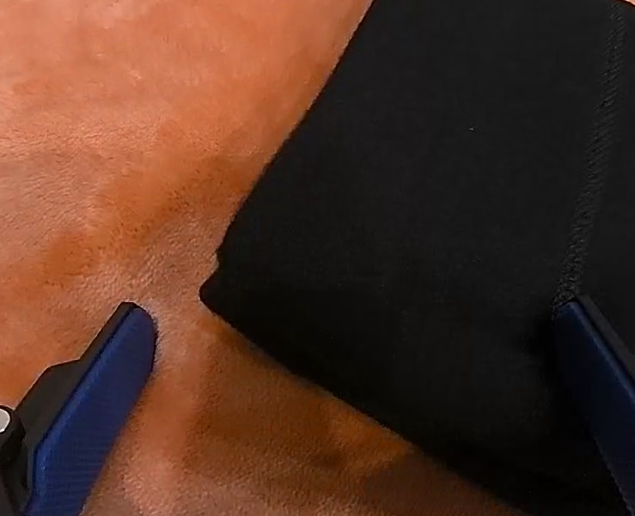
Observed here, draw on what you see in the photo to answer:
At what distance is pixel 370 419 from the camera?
0.105 metres

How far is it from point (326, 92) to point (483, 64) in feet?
0.153

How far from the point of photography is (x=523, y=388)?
101 mm

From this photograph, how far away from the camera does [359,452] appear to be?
0.101 metres

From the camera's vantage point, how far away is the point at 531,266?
4.44 inches

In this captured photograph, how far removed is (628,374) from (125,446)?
0.093m

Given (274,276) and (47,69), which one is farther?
(47,69)

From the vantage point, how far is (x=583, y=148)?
129 mm

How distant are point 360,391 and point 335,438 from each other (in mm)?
11

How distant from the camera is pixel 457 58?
0.452 ft

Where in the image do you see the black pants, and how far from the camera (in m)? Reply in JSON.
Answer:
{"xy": [533, 183], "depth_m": 0.122}

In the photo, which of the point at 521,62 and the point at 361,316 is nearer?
the point at 361,316

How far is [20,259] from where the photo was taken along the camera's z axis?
0.351ft

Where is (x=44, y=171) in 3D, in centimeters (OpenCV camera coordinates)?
(-6.8, -1.9, 11.9)

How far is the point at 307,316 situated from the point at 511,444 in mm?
48

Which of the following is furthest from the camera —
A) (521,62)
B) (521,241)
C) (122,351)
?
(521,62)

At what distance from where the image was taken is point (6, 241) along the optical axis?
0.354 ft

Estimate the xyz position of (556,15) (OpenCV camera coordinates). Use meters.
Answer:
(0.078, -0.077, 0.147)
